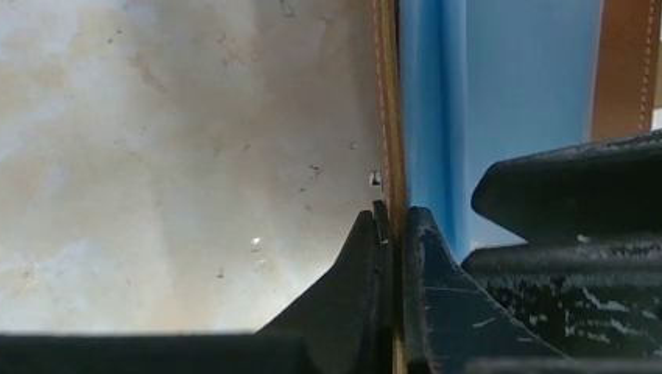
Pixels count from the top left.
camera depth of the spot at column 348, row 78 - 0.19 m
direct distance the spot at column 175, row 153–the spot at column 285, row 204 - 0.04 m
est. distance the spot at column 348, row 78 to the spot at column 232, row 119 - 0.04 m
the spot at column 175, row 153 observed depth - 0.18 m
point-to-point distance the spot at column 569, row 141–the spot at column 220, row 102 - 0.09 m
